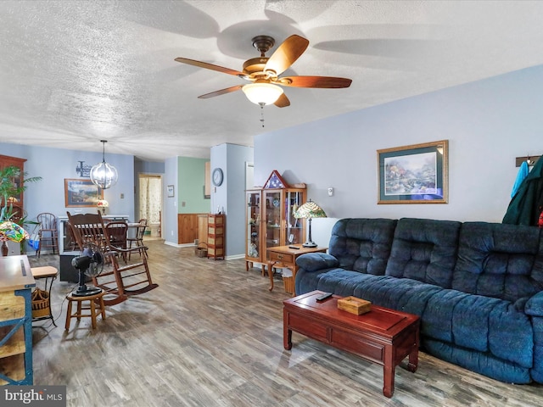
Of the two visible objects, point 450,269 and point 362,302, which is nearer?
point 362,302

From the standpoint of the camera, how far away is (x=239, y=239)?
663cm

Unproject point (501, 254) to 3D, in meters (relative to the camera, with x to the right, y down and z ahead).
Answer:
(2.01, 0.45, 2.62)

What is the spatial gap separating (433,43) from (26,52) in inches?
130

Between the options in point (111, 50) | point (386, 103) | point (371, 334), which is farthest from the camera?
point (386, 103)

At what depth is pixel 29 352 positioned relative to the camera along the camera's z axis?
71.3 inches

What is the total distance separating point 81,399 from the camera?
1911 mm

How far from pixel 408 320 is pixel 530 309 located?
0.77 metres

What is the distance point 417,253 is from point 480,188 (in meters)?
0.94

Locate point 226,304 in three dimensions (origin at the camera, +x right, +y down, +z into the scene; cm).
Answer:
(-55, 123, 365)

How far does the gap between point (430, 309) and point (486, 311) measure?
36cm

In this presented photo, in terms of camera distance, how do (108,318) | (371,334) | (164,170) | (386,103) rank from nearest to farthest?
(371,334), (108,318), (386,103), (164,170)

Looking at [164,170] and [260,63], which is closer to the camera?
[260,63]

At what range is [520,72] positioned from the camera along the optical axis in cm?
286

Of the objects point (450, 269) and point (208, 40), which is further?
point (450, 269)

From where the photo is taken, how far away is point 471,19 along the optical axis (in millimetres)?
2041

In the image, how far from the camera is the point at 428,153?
3475 millimetres

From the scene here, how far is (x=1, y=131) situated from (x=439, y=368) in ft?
23.4

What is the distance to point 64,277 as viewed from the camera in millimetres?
4516

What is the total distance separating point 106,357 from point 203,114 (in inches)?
124

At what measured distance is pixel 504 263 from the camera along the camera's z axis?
2572mm

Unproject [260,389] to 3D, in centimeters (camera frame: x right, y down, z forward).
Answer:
(-8, 126, 203)

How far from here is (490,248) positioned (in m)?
2.67
